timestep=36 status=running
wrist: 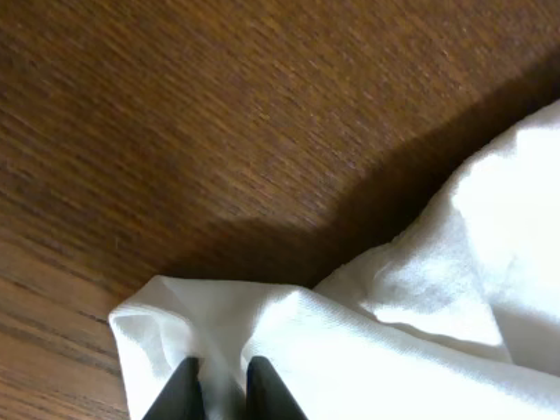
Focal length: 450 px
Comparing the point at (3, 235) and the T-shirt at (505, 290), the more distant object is the T-shirt at (505, 290).
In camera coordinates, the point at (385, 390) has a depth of 12.9 centimeters.
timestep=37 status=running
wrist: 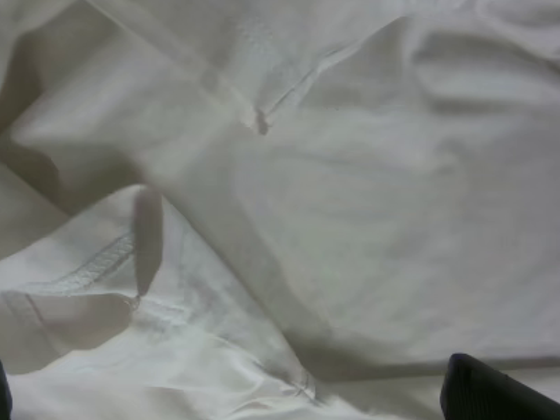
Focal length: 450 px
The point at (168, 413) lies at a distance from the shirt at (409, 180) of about 14.9 centimeters.
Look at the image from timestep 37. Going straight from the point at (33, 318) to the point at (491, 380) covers 14.6 centimeters.
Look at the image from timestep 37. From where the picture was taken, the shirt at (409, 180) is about 21.2 centimeters away.
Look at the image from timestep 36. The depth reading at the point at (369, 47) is 10.7 centimeters.
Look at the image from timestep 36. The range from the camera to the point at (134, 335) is 10.2 centimeters.
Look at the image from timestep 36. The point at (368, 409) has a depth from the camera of 13.0 centimeters.
